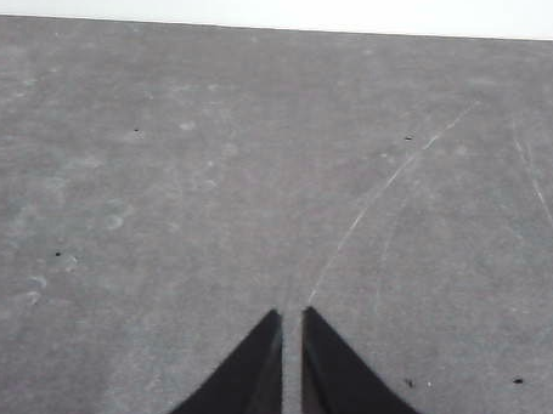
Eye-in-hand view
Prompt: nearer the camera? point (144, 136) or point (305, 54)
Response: Point (144, 136).

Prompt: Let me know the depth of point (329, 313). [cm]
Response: Roughly 29.1 centimetres.

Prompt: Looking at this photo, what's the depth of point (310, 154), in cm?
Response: Roughly 43.2 centimetres.

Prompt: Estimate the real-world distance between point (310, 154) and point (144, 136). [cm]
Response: Roughly 13.4 centimetres.

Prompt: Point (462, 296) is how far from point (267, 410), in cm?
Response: Roughly 23.7 centimetres.

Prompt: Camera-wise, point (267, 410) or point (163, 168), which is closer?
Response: Point (267, 410).

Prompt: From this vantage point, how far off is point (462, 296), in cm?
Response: Roughly 30.9 centimetres.

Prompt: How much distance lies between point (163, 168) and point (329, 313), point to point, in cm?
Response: Roughly 17.8 centimetres.

